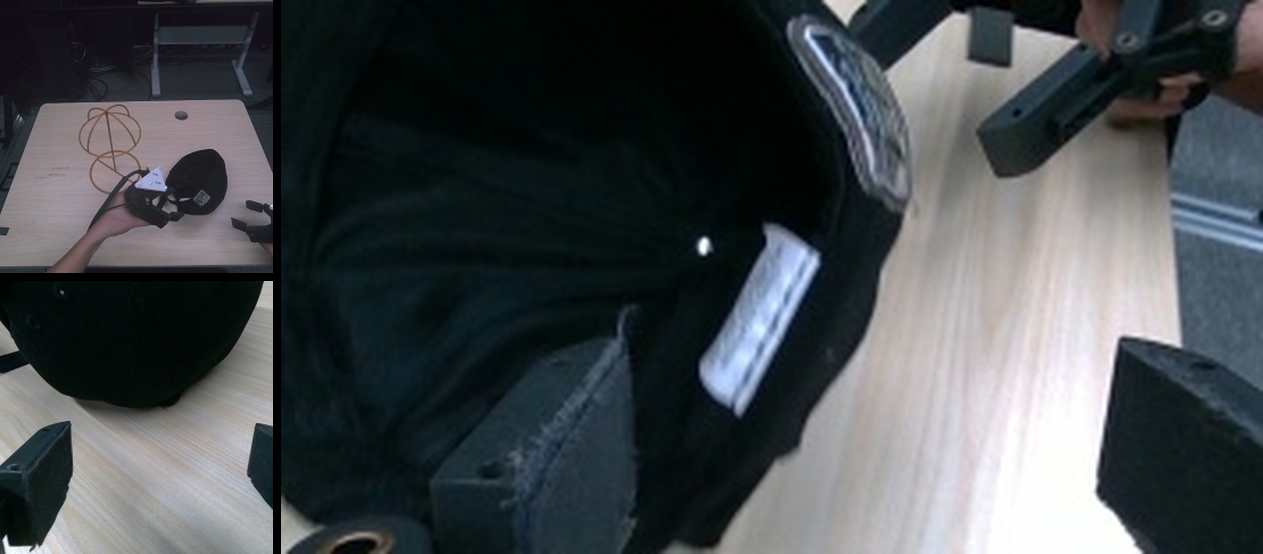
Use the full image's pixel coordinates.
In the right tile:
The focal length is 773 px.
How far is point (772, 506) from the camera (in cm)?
21.8
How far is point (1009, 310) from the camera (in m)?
0.270
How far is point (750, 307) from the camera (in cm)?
13.0
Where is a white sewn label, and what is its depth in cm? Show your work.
Pixel: (758, 317)
Edge pixels: (717, 404), (796, 237)
Size in the image = √((796 - 717)² + (404 - 237)²) = 185 px
Physical size ≈ 3.1 cm
Depth = focal length · physical size / size in the image = 773 · 3.1 / 185 = 13.0 cm
